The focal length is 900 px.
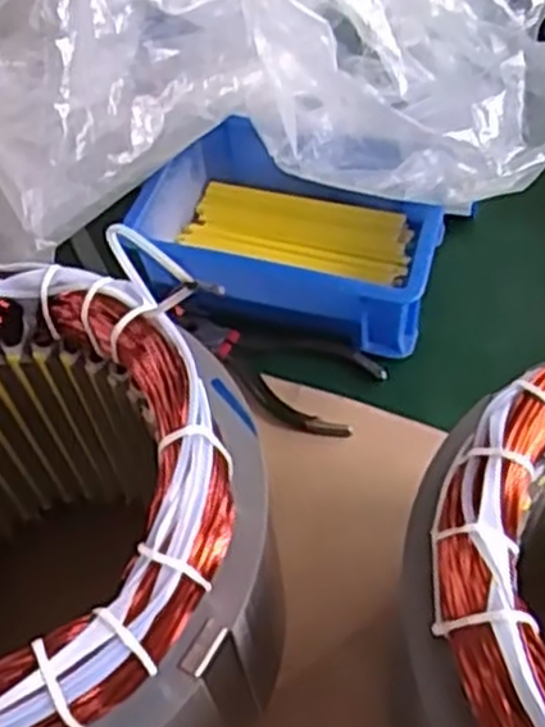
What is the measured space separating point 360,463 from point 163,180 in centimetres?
17.2

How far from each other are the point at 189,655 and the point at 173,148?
0.27 m

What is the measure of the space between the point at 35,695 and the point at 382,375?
26.0 cm

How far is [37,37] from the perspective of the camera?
1.613 feet

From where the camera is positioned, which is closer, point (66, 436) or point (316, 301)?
point (66, 436)

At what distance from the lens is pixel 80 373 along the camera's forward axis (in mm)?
299

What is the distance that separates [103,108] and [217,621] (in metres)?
0.24

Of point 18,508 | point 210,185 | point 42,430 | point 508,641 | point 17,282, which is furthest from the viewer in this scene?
point 210,185

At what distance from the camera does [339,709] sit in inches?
14.07

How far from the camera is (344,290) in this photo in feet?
1.33

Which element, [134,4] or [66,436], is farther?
[134,4]

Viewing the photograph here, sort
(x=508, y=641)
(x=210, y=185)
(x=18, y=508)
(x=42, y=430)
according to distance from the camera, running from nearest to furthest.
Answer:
1. (x=508, y=641)
2. (x=42, y=430)
3. (x=18, y=508)
4. (x=210, y=185)

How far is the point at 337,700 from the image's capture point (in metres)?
0.36

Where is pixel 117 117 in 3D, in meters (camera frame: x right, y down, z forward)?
(-0.070, -0.111, 0.399)

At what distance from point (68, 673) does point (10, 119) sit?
28.2 cm

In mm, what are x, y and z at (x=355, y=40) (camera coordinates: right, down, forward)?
(48, -184, 500)

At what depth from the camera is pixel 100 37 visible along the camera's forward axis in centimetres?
38.6

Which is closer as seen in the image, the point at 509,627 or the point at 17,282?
the point at 509,627

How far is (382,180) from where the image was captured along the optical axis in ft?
1.30

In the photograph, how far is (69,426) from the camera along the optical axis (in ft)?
1.10

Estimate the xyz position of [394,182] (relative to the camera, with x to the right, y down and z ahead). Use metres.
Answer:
(0.054, -0.080, 0.395)

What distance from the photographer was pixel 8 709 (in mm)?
208
